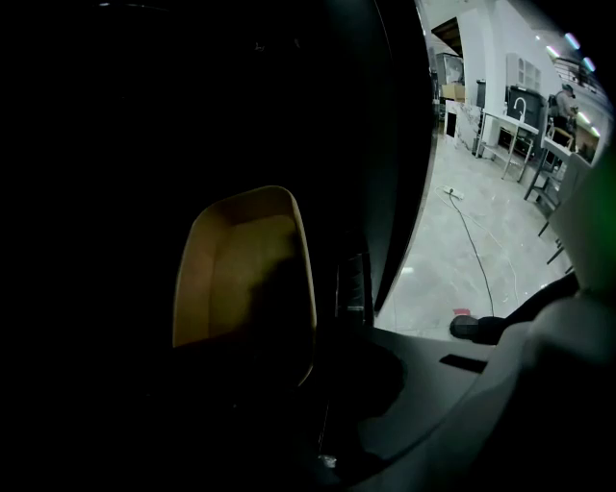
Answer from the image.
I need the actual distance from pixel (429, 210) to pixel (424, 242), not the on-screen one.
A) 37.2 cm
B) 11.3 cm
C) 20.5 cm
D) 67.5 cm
A) 37.2 cm

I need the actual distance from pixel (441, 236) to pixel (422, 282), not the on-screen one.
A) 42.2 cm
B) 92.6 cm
A) 42.2 cm

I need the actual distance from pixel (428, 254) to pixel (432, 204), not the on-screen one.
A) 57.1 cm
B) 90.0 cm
A) 57.1 cm

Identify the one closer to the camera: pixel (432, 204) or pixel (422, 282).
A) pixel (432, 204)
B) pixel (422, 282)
B) pixel (422, 282)

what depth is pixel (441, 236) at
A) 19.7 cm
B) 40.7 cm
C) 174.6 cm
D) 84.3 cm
D) 84.3 cm

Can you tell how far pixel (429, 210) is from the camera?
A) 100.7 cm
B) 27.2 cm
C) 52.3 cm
A) 100.7 cm

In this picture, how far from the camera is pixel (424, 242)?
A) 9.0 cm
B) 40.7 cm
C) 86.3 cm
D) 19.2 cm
C) 86.3 cm

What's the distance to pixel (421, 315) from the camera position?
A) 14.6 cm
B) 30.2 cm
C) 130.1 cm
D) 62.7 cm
D) 62.7 cm

